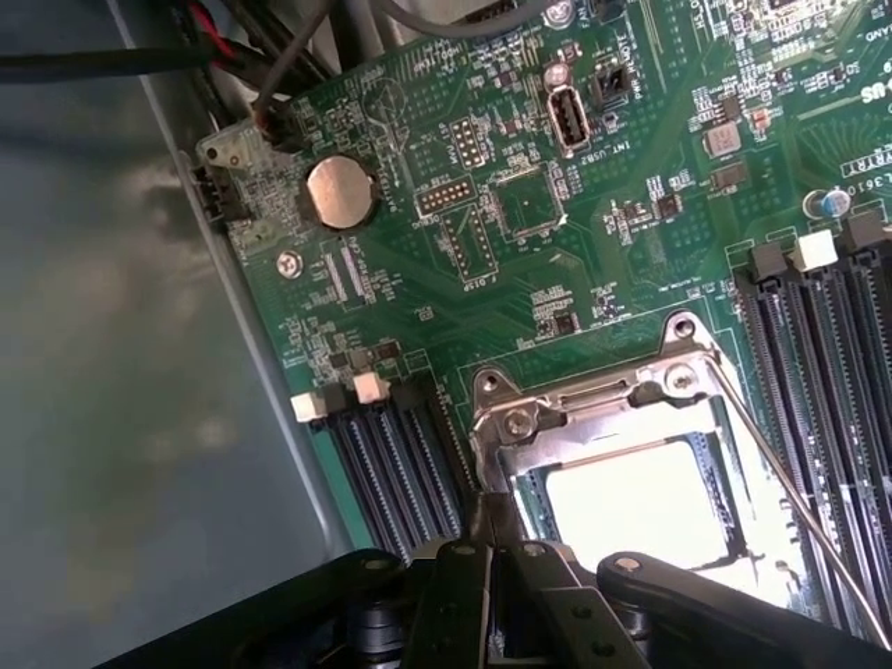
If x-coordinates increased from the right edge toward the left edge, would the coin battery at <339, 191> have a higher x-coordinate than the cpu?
yes
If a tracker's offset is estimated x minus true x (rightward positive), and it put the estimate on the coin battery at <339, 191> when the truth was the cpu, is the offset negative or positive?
negative
